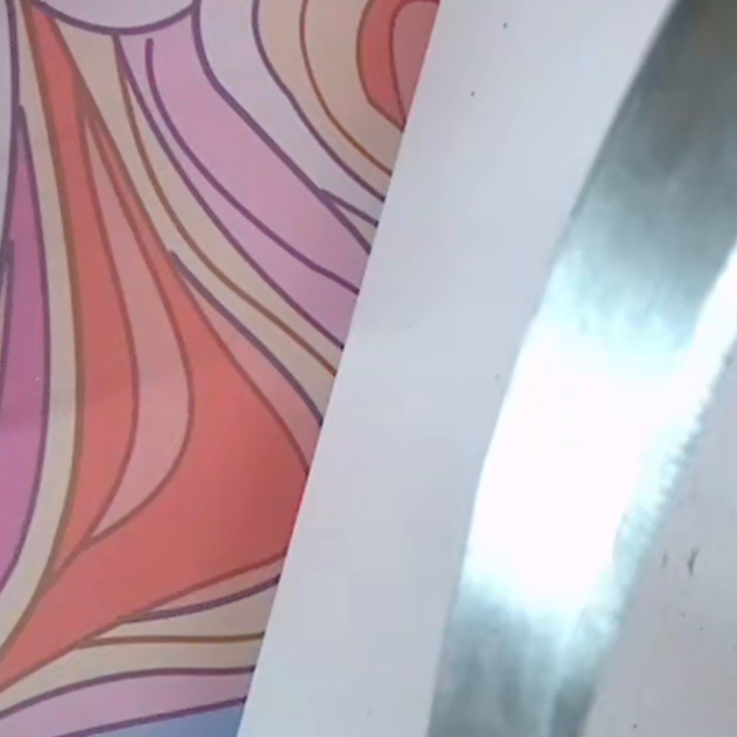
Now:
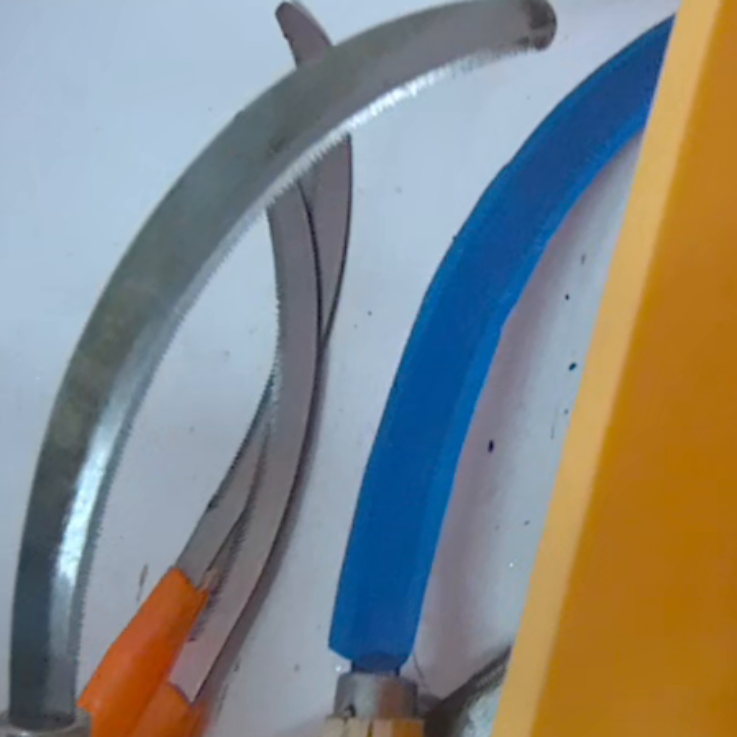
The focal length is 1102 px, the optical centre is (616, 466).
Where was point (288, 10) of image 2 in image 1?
out of view
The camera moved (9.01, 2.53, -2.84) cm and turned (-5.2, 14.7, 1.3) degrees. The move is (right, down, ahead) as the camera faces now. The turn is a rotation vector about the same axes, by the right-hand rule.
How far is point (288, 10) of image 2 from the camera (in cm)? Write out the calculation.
Match in image 1: out of view, so can't triangulate
Depth by eye ≈ 35.1 cm
